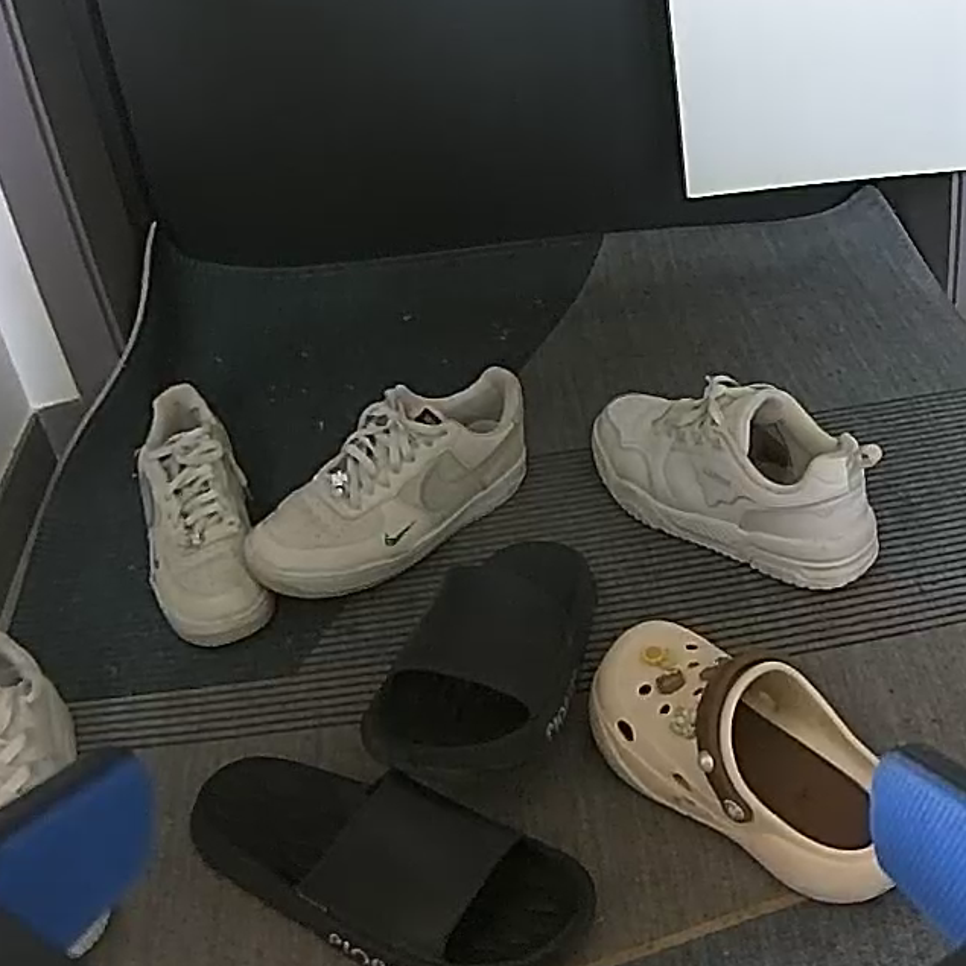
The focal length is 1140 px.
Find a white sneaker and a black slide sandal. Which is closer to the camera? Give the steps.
White sneaker: pixel (735, 467), depth ≈ 86.1 cm
Black slide sandal: pixel (405, 878), depth ≈ 64.6 cm
Compare the depths: 64.6 < 86.1
Closer to the camera: black slide sandal
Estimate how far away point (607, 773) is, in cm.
76.5
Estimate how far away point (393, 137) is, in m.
1.23
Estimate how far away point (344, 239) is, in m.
1.31
